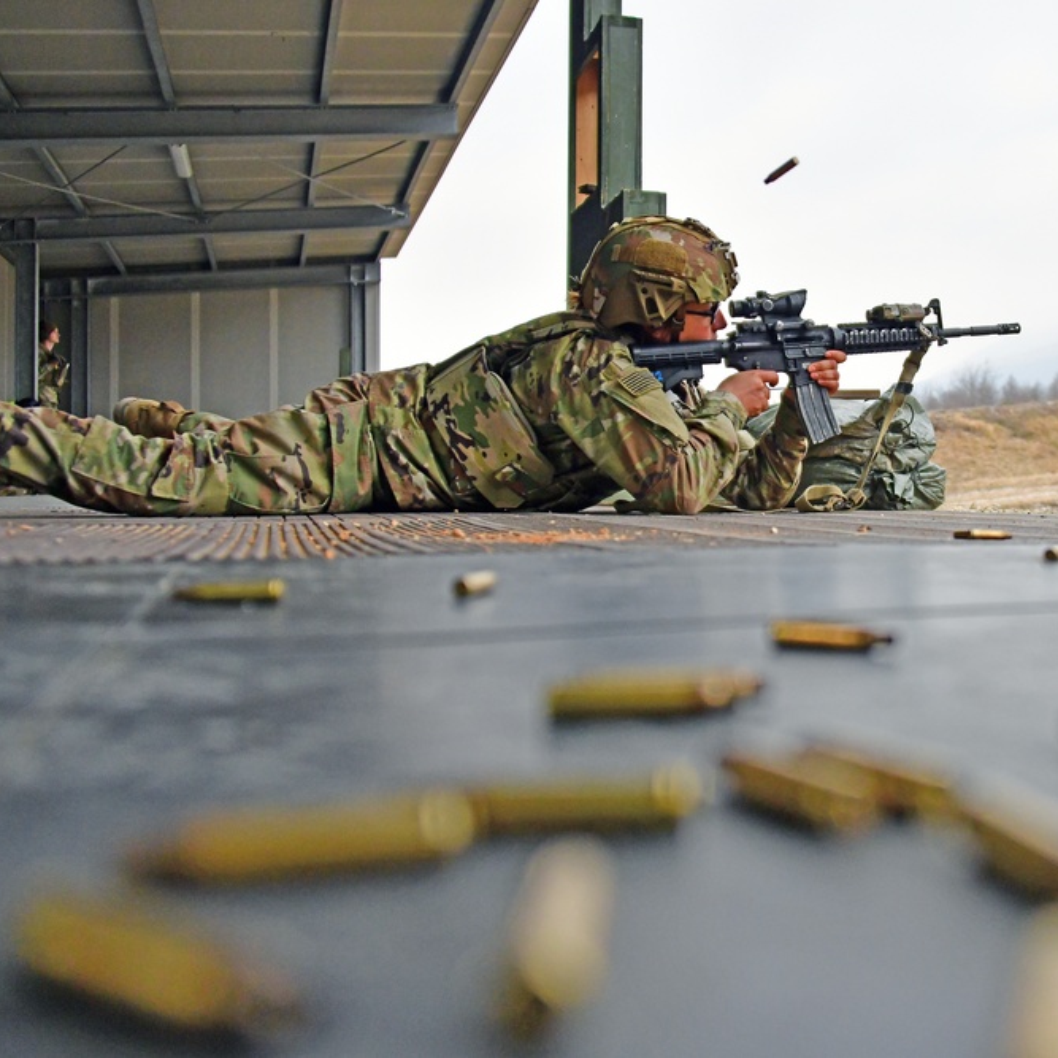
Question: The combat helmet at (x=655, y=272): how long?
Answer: 29 centimetres

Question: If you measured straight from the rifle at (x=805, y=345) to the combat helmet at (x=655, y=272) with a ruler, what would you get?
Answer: 42 centimetres

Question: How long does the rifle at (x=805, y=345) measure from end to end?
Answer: 74 centimetres

